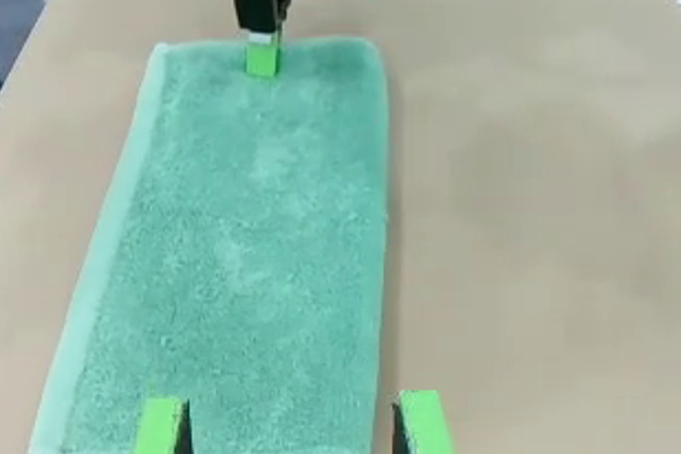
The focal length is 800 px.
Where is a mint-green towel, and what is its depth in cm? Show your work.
Position in the image: (230, 292)
Edges: (90, 245), (383, 263)
Span in the image = √((383 - 90)² + (263 - 245)²) = 294 px
True span ≈ 18.5 cm
Distance from the camera = focal length · true span / span in the image = 800 · 18.5 / 294 = 50.3 cm
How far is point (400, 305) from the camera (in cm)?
46.2
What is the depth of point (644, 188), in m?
0.516
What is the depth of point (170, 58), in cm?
63.4
